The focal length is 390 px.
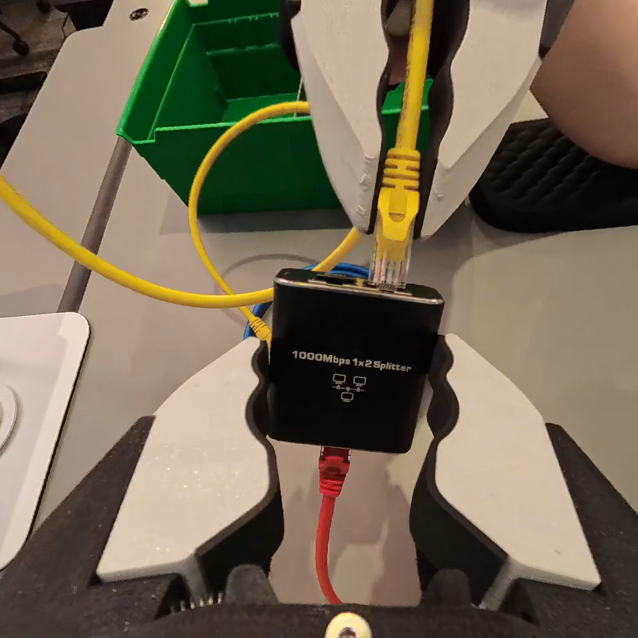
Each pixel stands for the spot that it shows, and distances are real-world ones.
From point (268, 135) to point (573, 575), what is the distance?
34.6 centimetres

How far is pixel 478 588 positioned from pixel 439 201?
0.319ft

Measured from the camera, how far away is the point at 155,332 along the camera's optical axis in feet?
1.24

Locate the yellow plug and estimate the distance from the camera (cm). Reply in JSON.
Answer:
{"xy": [389, 253], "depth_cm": 11.5}

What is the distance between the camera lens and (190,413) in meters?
0.09

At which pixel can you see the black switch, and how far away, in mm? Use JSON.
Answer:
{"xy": [352, 374], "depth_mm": 125}

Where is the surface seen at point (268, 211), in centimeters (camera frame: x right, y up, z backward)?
(-4.8, 10.7, -42.5)

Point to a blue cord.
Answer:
(339, 269)

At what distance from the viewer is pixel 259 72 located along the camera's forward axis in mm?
499

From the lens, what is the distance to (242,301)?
179mm

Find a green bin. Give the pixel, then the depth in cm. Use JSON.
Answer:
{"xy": [200, 103], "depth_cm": 47.2}

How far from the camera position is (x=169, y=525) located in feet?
0.21

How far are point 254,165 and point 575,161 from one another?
0.28 meters

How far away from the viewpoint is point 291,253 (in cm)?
39.1

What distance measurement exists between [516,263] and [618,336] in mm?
99

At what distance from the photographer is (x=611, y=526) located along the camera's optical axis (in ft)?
0.19

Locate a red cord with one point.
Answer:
(328, 505)

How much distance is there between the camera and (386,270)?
0.388 feet

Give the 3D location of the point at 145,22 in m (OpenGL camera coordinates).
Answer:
(-0.258, 0.447, -0.688)
